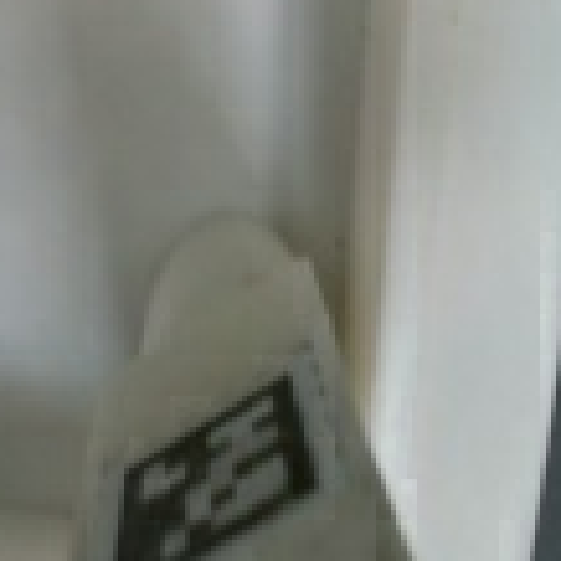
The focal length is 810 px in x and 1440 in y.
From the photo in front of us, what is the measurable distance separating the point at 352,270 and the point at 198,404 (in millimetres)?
47

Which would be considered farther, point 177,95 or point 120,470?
point 177,95

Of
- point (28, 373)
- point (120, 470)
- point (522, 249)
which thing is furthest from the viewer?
point (28, 373)

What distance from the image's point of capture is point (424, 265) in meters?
0.117

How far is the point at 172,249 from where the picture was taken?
0.140 meters

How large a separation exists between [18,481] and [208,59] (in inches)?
2.10

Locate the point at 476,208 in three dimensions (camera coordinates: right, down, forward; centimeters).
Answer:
(2.7, -0.6, 11.7)

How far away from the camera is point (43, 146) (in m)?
0.135

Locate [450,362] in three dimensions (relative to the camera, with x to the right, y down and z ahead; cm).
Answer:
(2.4, 0.7, 12.0)

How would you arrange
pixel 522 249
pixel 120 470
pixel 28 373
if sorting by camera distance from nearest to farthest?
pixel 120 470, pixel 522 249, pixel 28 373

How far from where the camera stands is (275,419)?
0.286ft

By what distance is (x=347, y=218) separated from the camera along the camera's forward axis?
142mm

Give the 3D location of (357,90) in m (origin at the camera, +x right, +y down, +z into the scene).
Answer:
(0.013, -0.018, 0.139)

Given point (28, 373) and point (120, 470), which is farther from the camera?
point (28, 373)

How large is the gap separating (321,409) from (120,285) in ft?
0.208

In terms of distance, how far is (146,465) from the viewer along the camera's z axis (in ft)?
0.296

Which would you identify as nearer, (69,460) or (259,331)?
(259,331)

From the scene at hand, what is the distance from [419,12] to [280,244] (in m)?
0.036

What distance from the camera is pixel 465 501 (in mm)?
123

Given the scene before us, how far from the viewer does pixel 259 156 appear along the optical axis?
13.9cm

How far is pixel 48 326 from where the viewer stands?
5.44 inches

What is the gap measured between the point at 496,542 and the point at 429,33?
0.044 meters

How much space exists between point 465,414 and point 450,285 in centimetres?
1.1
